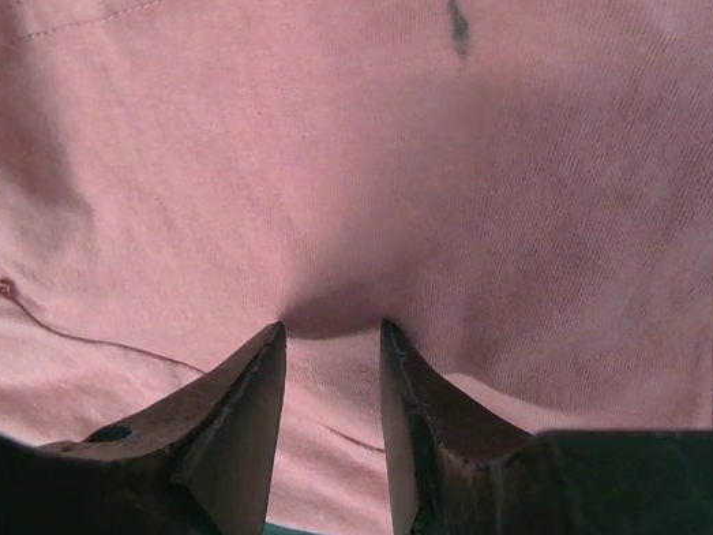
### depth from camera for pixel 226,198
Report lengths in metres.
0.124 metres

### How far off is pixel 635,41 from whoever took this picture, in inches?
3.5 inches

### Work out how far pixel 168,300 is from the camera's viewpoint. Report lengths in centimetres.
15.1 centimetres

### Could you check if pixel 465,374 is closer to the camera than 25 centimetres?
yes

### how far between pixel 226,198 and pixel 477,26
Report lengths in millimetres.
65 millimetres

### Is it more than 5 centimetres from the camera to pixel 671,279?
yes

